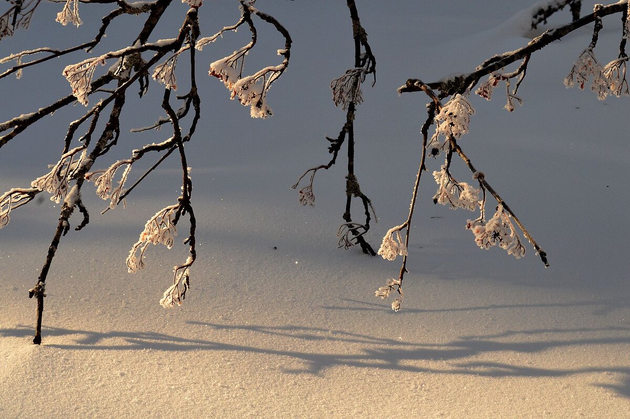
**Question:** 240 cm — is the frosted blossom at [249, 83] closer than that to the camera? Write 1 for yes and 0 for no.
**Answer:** 1

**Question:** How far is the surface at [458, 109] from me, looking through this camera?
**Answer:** 91.3 cm

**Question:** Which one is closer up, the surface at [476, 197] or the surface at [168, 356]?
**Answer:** the surface at [476, 197]

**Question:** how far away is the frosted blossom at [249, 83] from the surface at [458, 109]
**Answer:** 28.7 cm

